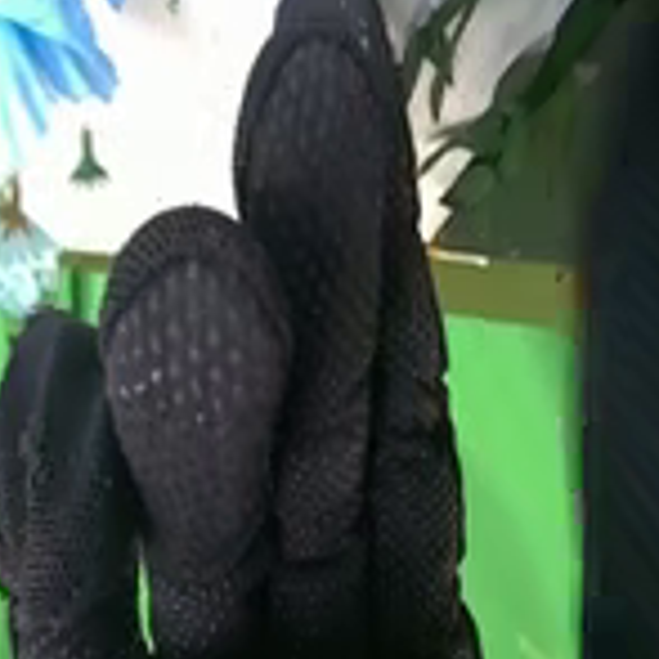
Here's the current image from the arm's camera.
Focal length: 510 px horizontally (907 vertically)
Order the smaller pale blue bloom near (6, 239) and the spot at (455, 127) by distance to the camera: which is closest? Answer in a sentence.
The spot at (455, 127) is the nearer one.
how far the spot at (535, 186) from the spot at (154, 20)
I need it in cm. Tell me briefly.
Just about 12.7 cm.
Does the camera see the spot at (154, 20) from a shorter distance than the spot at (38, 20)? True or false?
false
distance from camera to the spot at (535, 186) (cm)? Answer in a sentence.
The camera is 17.9 cm from the spot at (535, 186).
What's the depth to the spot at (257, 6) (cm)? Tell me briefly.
Around 11.1 cm.
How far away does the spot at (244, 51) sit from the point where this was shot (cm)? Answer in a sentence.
It's 12.3 cm away.
